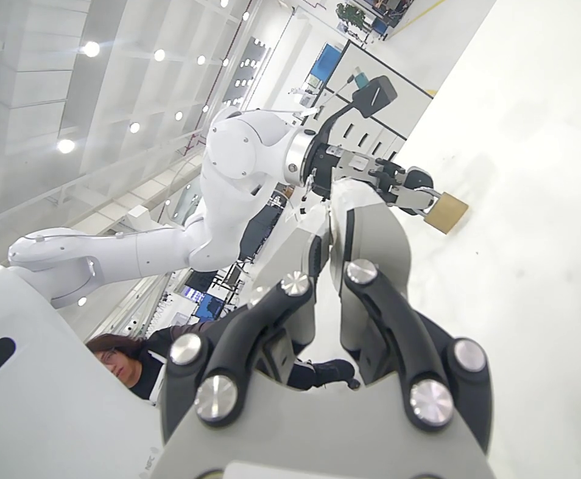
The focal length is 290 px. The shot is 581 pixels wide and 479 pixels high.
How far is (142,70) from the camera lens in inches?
151.79

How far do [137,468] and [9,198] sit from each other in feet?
13.82

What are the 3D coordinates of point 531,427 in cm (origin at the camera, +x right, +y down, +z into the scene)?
(15.7, 12.4, 18.4)

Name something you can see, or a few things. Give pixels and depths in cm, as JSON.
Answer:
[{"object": "padlock", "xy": [447, 212], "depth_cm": 33.7}]

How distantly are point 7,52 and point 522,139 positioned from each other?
3.77 meters

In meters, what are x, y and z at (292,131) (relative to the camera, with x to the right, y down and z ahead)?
(0.004, -0.135, 0.350)

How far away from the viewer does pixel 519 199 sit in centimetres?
26.0

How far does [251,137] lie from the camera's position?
1.153 feet

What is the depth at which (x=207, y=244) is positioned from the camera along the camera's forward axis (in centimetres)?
52.1

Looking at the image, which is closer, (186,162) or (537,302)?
(537,302)

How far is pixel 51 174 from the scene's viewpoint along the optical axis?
3.64 metres

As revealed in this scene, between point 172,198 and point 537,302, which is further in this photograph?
point 172,198

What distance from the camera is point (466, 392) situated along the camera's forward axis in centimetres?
6.3

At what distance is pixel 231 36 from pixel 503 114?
6.16 meters

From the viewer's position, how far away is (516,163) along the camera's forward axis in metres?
0.28

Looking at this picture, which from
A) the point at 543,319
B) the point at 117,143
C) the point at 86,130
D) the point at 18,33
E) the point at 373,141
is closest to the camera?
the point at 543,319

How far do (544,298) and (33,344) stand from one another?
1.825ft

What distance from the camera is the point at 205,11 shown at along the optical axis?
409.3 centimetres
